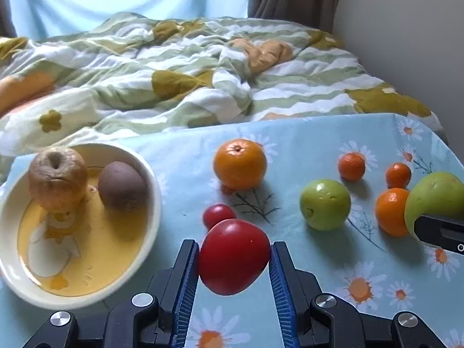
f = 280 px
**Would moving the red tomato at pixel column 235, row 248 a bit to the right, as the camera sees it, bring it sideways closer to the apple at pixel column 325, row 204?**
yes

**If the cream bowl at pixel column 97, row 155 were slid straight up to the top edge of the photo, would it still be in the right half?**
no

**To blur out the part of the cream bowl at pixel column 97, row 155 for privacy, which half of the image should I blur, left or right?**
left

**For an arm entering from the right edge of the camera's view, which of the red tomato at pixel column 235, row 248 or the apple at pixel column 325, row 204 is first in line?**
the apple

